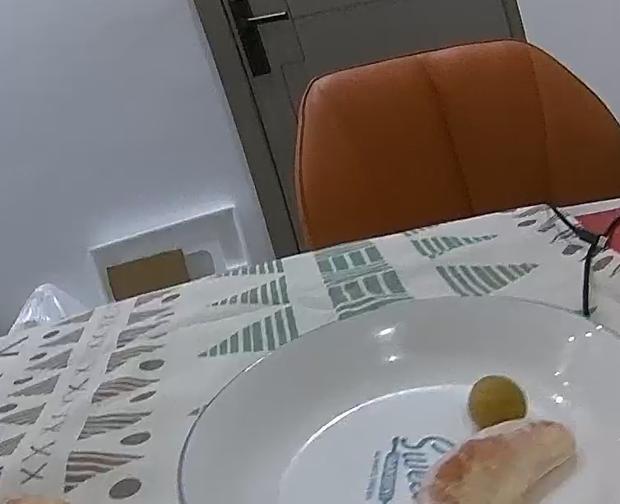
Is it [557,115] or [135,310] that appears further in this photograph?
[557,115]

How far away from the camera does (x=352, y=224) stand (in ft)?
2.454

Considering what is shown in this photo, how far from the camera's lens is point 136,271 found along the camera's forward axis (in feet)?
5.818

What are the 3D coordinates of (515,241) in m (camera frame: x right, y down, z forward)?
(0.170, -0.014, 0.490)

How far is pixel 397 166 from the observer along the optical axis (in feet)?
2.612

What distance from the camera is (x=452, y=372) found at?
1.010 ft

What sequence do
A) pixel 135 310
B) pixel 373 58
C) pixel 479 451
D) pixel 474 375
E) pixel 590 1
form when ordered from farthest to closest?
pixel 373 58 > pixel 590 1 > pixel 135 310 > pixel 474 375 > pixel 479 451

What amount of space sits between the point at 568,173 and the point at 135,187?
4.252 ft

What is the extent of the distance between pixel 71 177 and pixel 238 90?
557 millimetres

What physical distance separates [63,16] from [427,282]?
1.558 meters

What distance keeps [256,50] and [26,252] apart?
93.7 centimetres

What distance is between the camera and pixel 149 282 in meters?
1.784

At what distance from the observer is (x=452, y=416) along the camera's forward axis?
28.6cm

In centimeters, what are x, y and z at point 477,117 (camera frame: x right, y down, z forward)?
(23.5, -19.0, 82.1)

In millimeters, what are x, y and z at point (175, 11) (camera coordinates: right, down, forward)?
(-345, -688, 1613)

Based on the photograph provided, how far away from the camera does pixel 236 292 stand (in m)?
0.530

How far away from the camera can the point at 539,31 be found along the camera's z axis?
5.082 ft

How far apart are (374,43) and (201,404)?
148.4 centimetres

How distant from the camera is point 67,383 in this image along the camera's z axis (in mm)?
435

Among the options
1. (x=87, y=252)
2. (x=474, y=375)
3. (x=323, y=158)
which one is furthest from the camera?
(x=87, y=252)

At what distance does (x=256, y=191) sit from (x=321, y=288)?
1.311 m

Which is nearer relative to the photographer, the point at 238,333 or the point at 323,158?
the point at 238,333
